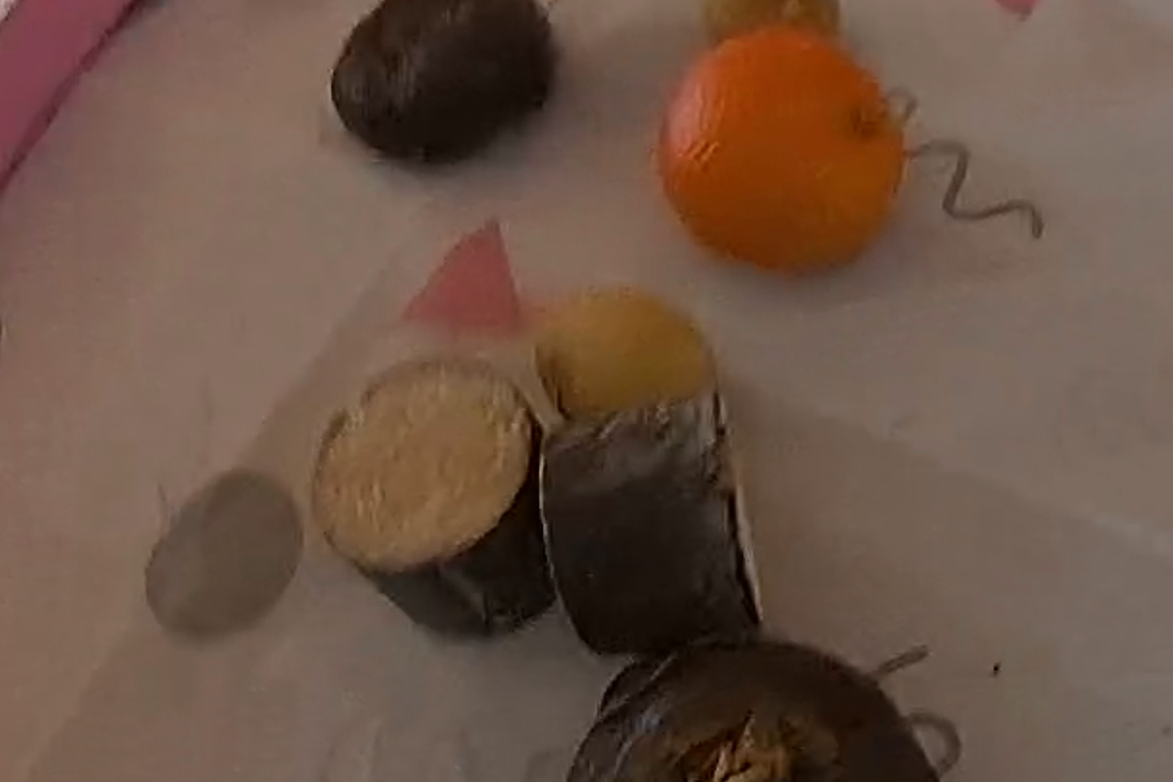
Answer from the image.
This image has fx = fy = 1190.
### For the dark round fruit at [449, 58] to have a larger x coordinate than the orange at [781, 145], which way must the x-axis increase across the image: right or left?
Left.

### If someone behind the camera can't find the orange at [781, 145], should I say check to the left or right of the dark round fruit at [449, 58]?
Right.

